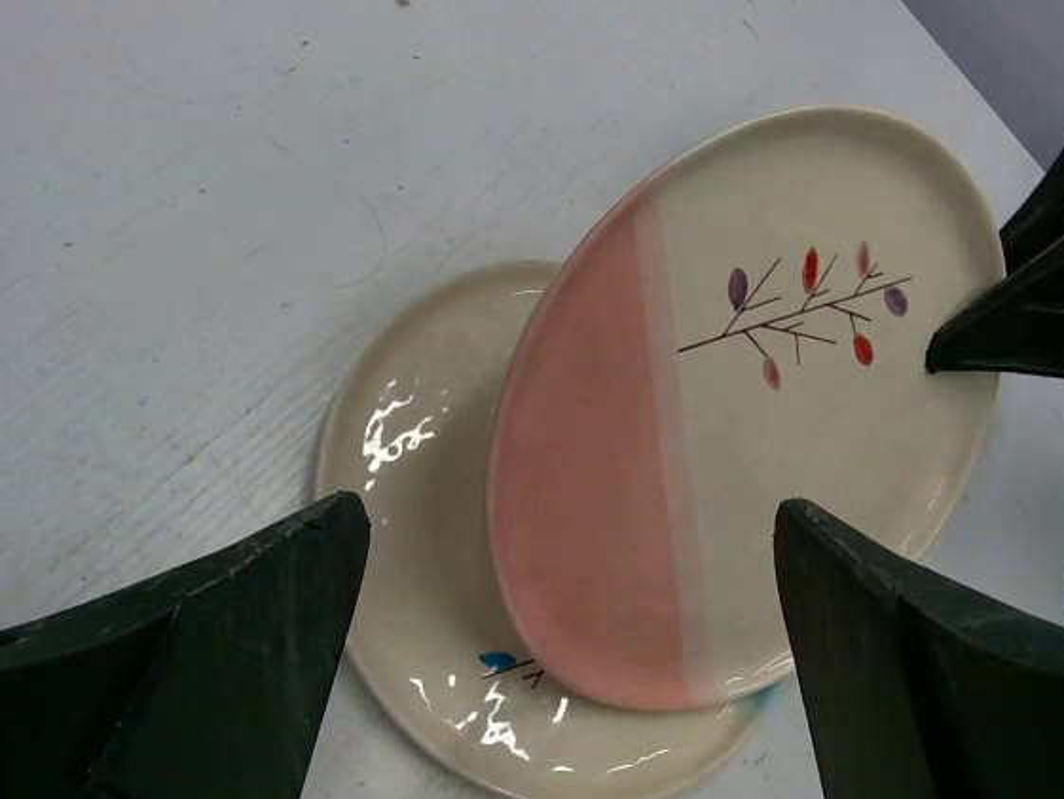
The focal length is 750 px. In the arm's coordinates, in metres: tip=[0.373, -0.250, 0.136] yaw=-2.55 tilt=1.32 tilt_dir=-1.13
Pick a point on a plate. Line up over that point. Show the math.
Plate: at (717, 361)
Spot straight below the gripper: (397, 604)
Offset right in the image ≈ 0.065 m
Offset up in the image ≈ 0.065 m
Image right, in the arm's axes = (cos(yaw), sin(yaw)) = (cos(-2.55), sin(-2.55)) = (-0.830, -0.558)
Image up, in the arm's axes = (-sin(yaw), cos(yaw)) = (0.558, -0.830)
Move = offset right × image right + offset up × image up = 0.065 × (-0.830, -0.558) + 0.065 × (0.558, -0.830) = (-0.018, -0.090) m
New position = tip + move = (0.373, -0.250) + (-0.018, -0.090) = (0.355, -0.340) m
Distance to move = √((-0.018)² + (-0.090)²) = 0.092 m
Already lined up (within 0.02 m)? 0.092 ≥ 0.02, so no
